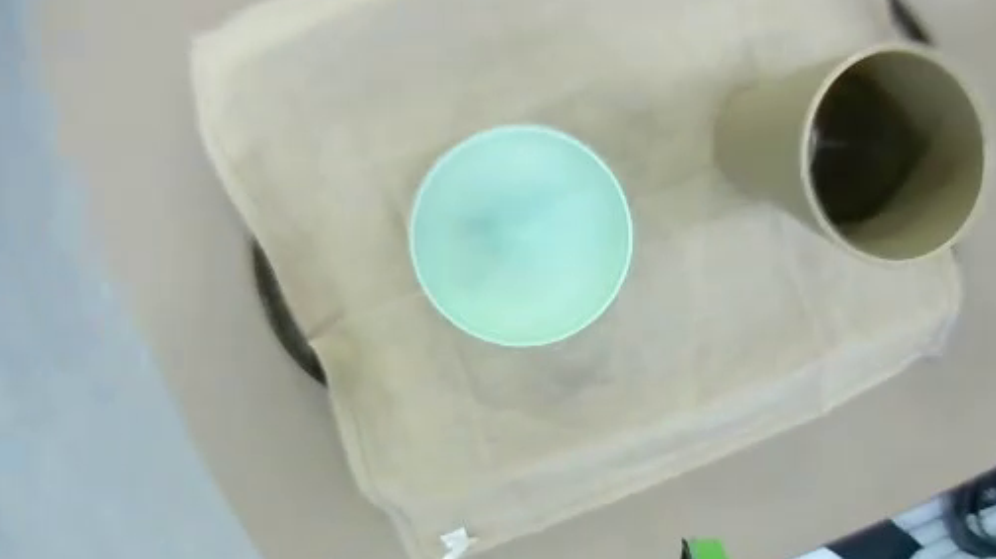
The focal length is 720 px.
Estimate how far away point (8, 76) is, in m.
1.068
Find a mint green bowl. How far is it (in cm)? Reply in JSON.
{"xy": [522, 234], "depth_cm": 39.4}
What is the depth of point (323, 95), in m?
0.376
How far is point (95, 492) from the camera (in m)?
1.346
